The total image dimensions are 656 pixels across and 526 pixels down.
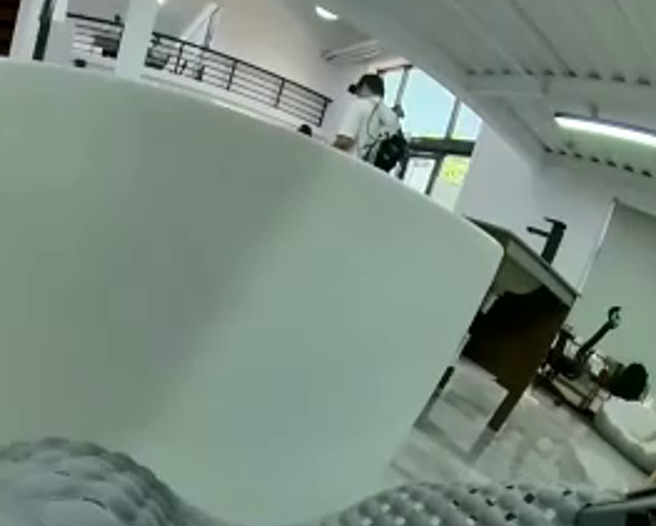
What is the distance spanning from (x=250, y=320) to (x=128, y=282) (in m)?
0.11

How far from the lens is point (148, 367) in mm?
288

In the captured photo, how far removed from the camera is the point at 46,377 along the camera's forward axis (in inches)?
9.27

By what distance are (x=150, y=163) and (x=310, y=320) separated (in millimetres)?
199

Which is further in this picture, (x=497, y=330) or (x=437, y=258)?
(x=497, y=330)

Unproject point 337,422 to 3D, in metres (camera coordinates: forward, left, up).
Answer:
(0.445, -0.021, -0.186)

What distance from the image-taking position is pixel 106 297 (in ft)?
0.83

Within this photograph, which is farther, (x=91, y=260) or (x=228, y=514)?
(x=228, y=514)

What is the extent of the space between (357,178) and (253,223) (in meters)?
0.10

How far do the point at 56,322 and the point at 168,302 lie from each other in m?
0.09

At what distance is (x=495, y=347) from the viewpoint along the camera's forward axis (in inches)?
79.03

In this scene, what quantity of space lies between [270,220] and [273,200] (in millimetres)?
16

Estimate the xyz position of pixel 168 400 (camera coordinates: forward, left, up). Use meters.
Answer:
(0.308, 0.140, -0.121)

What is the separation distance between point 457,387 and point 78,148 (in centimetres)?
243.0

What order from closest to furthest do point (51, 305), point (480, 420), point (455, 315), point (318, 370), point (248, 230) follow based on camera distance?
1. point (51, 305)
2. point (248, 230)
3. point (318, 370)
4. point (455, 315)
5. point (480, 420)

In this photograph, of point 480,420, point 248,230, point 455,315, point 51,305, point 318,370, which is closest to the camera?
point 51,305

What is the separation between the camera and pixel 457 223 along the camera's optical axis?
43.8 centimetres

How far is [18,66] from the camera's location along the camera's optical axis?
19.2 cm

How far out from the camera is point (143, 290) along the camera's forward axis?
26.9 cm

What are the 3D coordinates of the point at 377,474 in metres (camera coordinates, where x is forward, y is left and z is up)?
(0.549, -0.098, -0.311)

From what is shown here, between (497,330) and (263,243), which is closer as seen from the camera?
(263,243)

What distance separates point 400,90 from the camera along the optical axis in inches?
316.26

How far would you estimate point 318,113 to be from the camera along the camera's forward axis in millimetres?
9291
